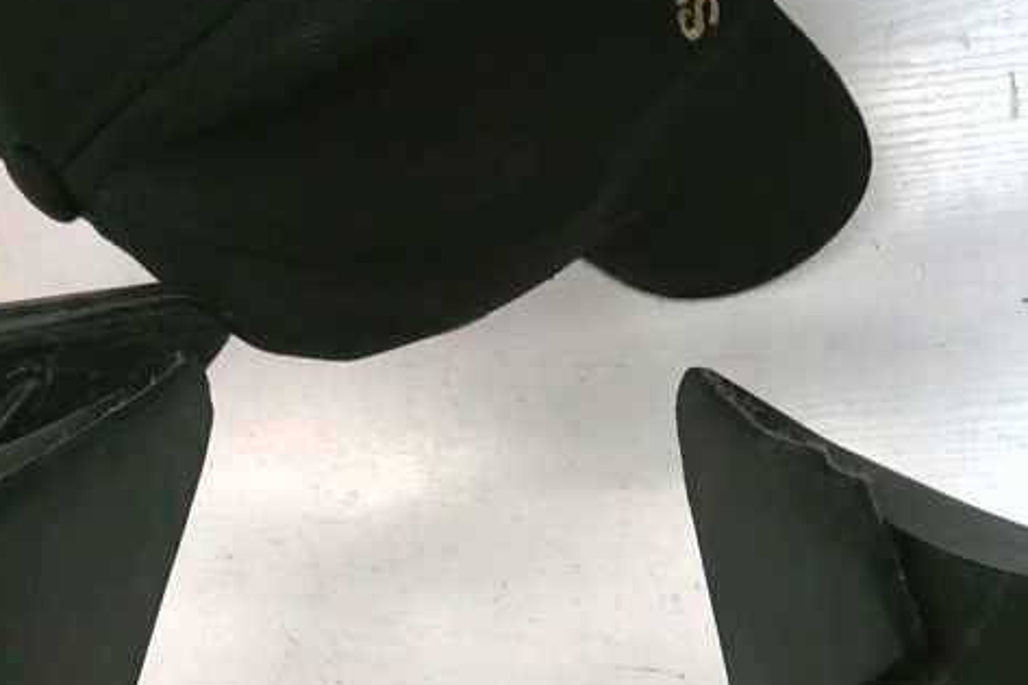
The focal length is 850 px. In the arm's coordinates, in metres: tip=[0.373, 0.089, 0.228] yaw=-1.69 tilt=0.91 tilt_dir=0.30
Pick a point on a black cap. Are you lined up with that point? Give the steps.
Black cap: at (372, 42)
Spot straight below the gripper: (709, 301)
Gap right in the image ~ -0.007 m
Gap up in the image ~ 0.059 m
Image right, in the arm's axes = (cos(yaw), sin(yaw)) = (cos(-1.69), sin(-1.69)) = (-0.119, -0.993)
Image up, in the arm's axes = (-sin(yaw), cos(yaw)) = (0.993, -0.119)
Move = gap right * image right + gap up * image up = -0.007 * (-0.119, -0.993) + 0.059 * (0.993, -0.119) = (0.059, 0.000) m
Target = tip + move = (0.373, 0.089) + (0.059, 0.000) = (0.432, 0.089) m
Distance to move = sqrt(0.059**2 + 0.000**2) = 0.059 m
Lined up (within 0.02 m)? 0.059 >= 0.02, so no
